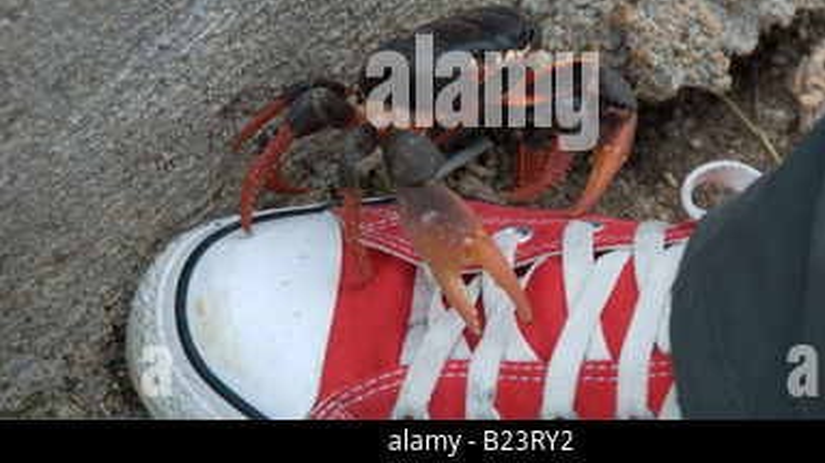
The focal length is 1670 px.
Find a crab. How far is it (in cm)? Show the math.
Position in the image: (427, 136)
Edges: (246, 175), (634, 110)
Apparent size = sqrt((634 - 246)^2 + (175 - 110)^2) = 393 px
True size ≈ 14.0 cm
Distance from the camera = focal length * true size / apparent size = 1670 * 14.0 / 393 = 59.5 cm
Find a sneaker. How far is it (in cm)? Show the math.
Position in the image: (403, 321)
Edges: (128, 330), (666, 309)
Apparent size = sqrt((666 - 128)^2 + (330 - 309)^2) = 538 px
True size ≈ 18.6 cm
Distance from the camera = focal length * true size / apparent size = 1670 * 18.6 / 538 = 57.7 cm
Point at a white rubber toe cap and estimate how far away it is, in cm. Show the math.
Position in the image: (238, 317)
Edges: (147, 405), (337, 220)
Apparent size = sqrt((337 - 147)^2 + (405 - 220)^2) = 265 px
True size ≈ 9.2 cm
Distance from the camera = focal length * true size / apparent size = 1670 * 9.2 / 265 = 58.0 cm
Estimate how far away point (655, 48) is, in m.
0.688
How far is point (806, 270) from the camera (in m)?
0.504
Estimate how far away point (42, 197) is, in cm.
55.1
